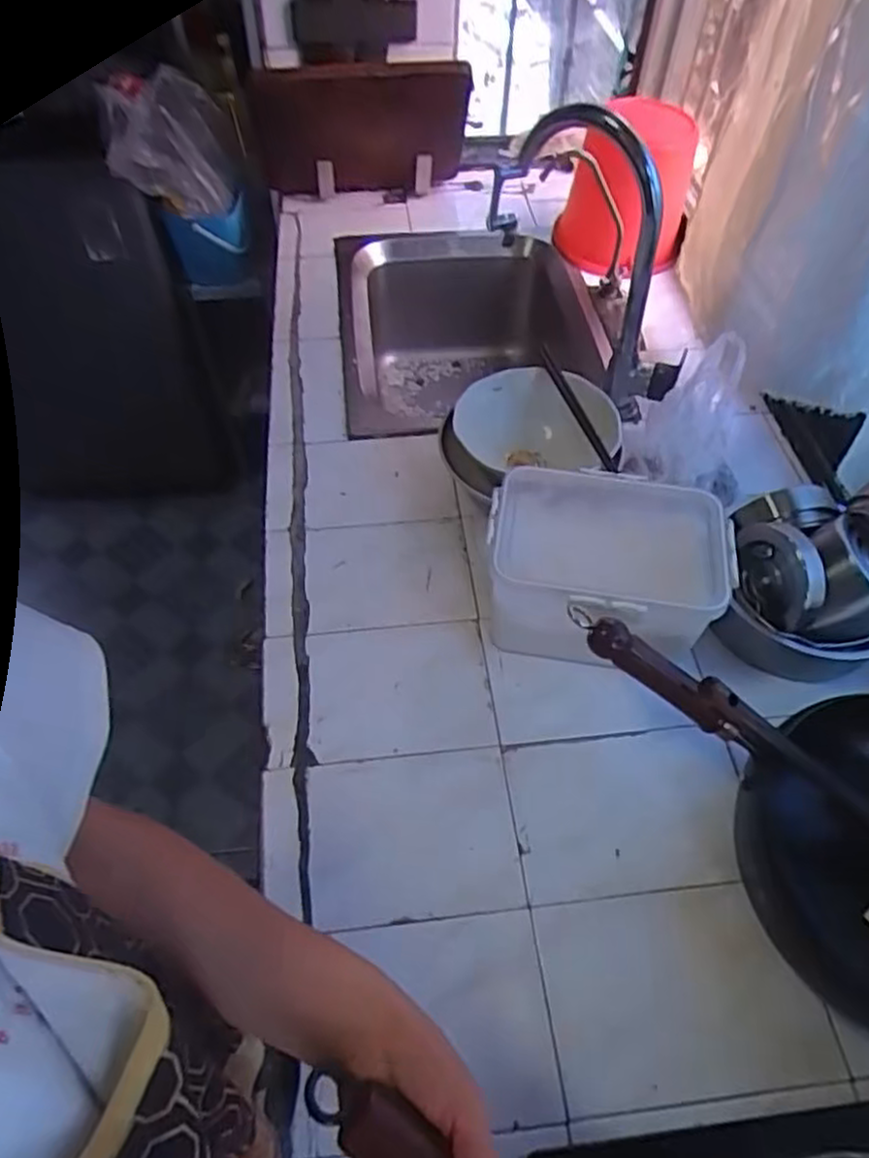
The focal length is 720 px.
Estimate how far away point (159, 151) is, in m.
1.163
